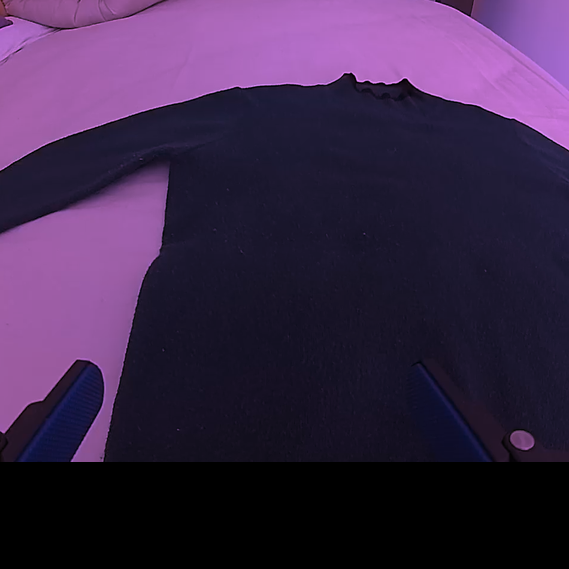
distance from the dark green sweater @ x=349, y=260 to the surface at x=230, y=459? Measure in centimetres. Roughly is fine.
16cm
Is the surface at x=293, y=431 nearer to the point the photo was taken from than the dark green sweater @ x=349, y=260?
Yes
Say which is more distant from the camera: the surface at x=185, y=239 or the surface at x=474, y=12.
The surface at x=474, y=12
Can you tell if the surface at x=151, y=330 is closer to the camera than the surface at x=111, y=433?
No
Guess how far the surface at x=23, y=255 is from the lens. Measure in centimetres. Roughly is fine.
27cm
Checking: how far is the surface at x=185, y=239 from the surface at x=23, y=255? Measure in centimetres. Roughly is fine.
15cm
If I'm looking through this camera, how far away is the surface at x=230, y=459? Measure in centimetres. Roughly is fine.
17cm
